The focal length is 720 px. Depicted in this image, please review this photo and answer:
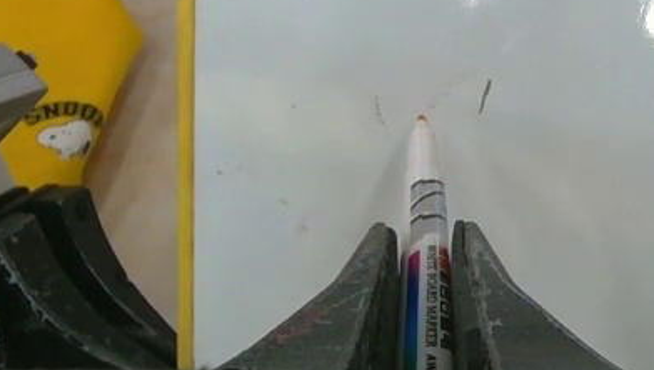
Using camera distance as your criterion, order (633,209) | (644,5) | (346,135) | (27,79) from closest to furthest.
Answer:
1. (644,5)
2. (633,209)
3. (346,135)
4. (27,79)

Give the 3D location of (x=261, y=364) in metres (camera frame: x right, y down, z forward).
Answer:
(-0.007, 0.019, 0.080)

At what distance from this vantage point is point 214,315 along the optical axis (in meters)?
0.280

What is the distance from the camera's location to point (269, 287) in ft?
0.875

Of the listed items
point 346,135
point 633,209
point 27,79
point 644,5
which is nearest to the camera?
point 644,5

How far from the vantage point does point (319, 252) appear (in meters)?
0.255

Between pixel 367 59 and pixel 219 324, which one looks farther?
pixel 219 324

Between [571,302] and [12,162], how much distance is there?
34.4cm

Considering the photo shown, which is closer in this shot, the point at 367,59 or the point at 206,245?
the point at 367,59

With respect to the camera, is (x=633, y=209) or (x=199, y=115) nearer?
(x=633, y=209)

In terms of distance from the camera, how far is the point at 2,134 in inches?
11.01

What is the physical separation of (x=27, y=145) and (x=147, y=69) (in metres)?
0.118

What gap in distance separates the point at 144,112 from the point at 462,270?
17.10 inches

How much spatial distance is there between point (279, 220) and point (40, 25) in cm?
30.4

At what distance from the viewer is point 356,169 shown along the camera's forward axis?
0.240 m

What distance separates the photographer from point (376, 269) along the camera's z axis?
4.43 inches

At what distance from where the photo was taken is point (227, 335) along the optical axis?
28.1 centimetres

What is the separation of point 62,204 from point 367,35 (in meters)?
0.140

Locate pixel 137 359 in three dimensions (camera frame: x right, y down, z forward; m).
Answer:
(-0.068, 0.063, 0.283)

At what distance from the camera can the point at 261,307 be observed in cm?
27.1

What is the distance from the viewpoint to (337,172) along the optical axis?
243 millimetres

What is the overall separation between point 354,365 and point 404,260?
6.4 centimetres

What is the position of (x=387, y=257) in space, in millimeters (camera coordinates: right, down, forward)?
(10, 12, 120)
